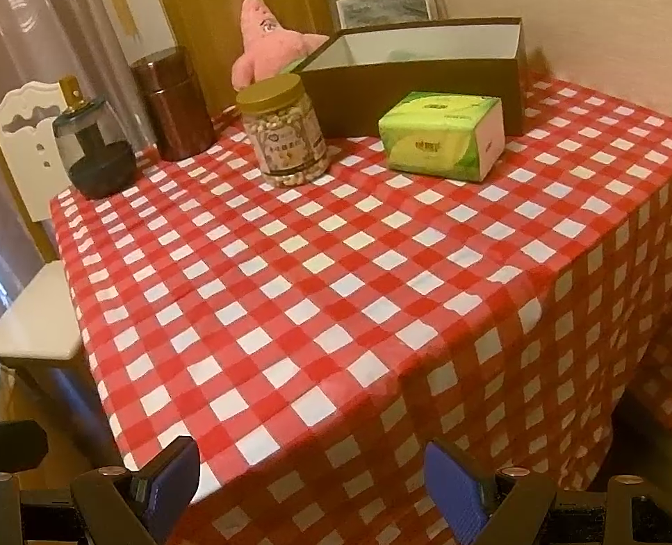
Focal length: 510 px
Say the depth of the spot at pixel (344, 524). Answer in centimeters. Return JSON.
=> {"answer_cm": 46.1}
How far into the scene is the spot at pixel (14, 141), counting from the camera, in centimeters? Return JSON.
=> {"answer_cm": 123.0}
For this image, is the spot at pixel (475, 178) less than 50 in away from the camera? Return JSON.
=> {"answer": true}
